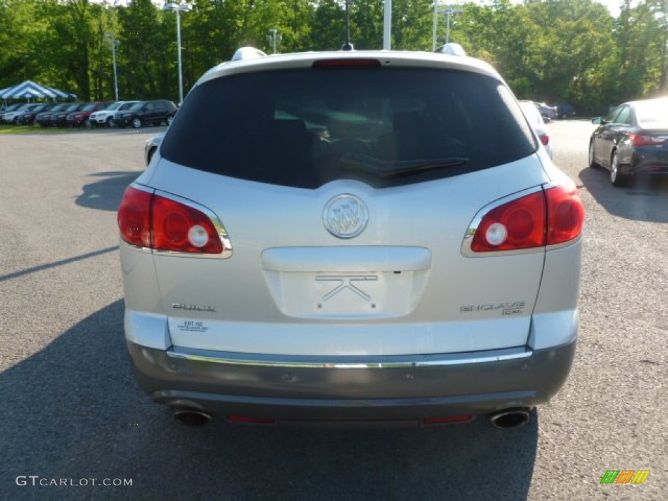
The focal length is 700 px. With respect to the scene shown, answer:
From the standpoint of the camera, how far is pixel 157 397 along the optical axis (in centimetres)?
283

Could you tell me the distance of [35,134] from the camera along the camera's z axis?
124ft

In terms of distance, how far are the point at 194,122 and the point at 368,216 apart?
859mm

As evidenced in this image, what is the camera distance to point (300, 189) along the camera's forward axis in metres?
2.62

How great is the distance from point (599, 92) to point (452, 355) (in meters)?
75.1

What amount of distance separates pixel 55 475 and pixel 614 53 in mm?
79957

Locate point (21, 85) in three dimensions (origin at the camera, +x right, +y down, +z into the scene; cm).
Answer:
(-2310, -1216, 5200)

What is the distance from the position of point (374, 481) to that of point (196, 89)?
1.86m

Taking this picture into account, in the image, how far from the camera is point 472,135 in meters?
2.75

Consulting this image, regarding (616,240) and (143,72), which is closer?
(616,240)

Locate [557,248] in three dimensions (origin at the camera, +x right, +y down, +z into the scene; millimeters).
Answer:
(869, -9, 2740)

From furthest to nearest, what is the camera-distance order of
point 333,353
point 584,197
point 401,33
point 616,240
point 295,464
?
1. point 401,33
2. point 584,197
3. point 616,240
4. point 295,464
5. point 333,353

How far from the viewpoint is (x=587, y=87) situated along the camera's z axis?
7162 centimetres

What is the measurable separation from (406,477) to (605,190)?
1050 cm

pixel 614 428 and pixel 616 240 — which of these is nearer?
pixel 614 428

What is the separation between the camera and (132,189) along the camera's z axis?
291cm

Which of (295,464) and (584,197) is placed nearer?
(295,464)

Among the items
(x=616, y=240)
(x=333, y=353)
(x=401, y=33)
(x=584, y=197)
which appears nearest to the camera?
(x=333, y=353)

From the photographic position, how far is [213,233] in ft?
8.75

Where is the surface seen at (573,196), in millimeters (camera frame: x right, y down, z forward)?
(964, -217, 2840)

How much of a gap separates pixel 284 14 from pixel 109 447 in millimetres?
71121

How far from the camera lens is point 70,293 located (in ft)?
19.7

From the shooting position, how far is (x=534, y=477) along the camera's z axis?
10.1 feet
